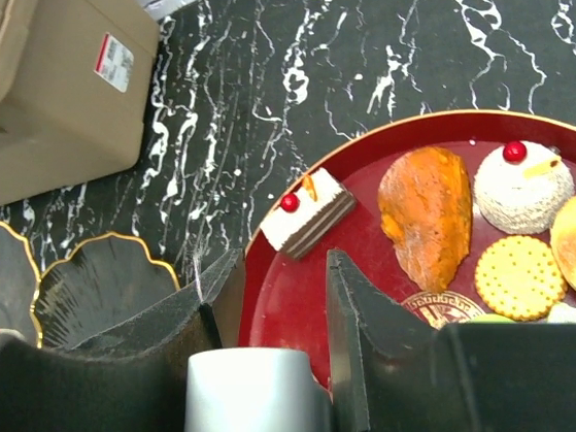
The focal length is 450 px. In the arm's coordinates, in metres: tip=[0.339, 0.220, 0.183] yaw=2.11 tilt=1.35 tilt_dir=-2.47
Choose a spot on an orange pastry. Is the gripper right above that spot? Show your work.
Orange pastry: pixel (426, 208)
Going straight down, the gripper lands at: (425, 332)
Offset right in the picture ≈ 0.017 m
Offset up in the picture ≈ 0.070 m
Picture right, in the arm's axes = (cos(yaw), sin(yaw)) = (cos(2.11), sin(2.11)) = (-0.513, 0.858)
Picture up, in the arm's axes = (-sin(yaw), cos(yaw)) = (-0.858, -0.513)
Move = offset right × picture right + offset up × picture up = 0.017 × (-0.513, 0.858) + 0.070 × (-0.858, -0.513) = (-0.069, -0.021) m
Target = tip + move = (0.339, 0.220) + (-0.069, -0.021) = (0.270, 0.199) m
Length of the move = √((-0.069)² + (-0.021)²) = 0.072 m
Lined up (within 0.02 m)? 0.072 ≥ 0.02, so no
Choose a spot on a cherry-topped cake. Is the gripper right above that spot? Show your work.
Cherry-topped cake: pixel (521, 185)
Going straight down, the gripper lands at: (425, 332)
Offset right in the picture ≈ 0.074 m
Offset up in the picture ≈ 0.069 m
Picture right, in the arm's axes = (cos(yaw), sin(yaw)) = (cos(2.11), sin(2.11)) = (-0.513, 0.858)
Picture up, in the arm's axes = (-sin(yaw), cos(yaw)) = (-0.858, -0.513)
Move = offset right × picture right + offset up × picture up = 0.074 × (-0.513, 0.858) + 0.069 × (-0.858, -0.513) = (-0.097, 0.028) m
Target = tip + move = (0.339, 0.220) + (-0.097, 0.028) = (0.242, 0.248) m
Length of the move = √((-0.097)² + 0.028²) = 0.101 m
Lined up (within 0.02 m)? 0.101 ≥ 0.02, so no
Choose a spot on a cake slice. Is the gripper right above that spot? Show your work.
Cake slice: pixel (307, 213)
Going straight down, the gripper lands at: (425, 332)
Offset right in the picture ≈ -0.061 m
Offset up in the picture ≈ 0.080 m
Picture right, in the arm's axes = (cos(yaw), sin(yaw)) = (cos(2.11), sin(2.11)) = (-0.513, 0.858)
Picture up, in the arm's axes = (-sin(yaw), cos(yaw)) = (-0.858, -0.513)
Move = offset right × picture right + offset up × picture up = -0.061 × (-0.513, 0.858) + 0.080 × (-0.858, -0.513) = (-0.037, -0.093) m
Target = tip + move = (0.339, 0.220) + (-0.037, -0.093) = (0.302, 0.127) m
Length of the move = √((-0.037)² + (-0.093)²) = 0.100 m
Lined up (within 0.02 m)? 0.100 ≥ 0.02, so no
